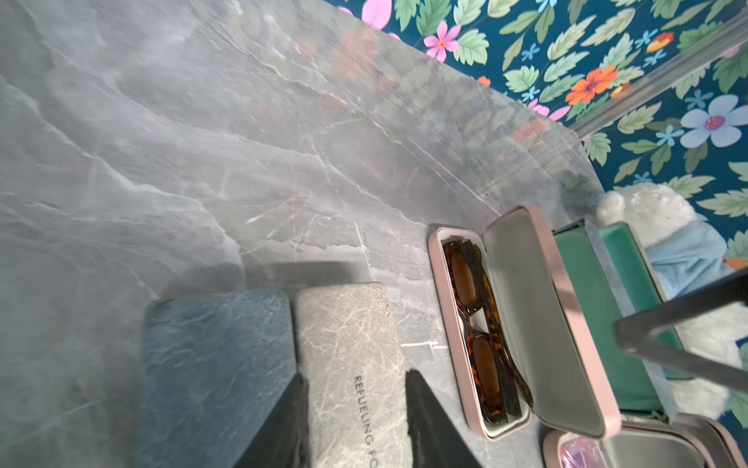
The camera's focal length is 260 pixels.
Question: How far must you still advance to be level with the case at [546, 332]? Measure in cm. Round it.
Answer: 8 centimeters

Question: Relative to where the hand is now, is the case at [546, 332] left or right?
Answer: right

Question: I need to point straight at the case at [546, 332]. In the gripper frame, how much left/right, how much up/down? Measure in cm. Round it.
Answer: right: 14 centimeters / down: 6 centimeters

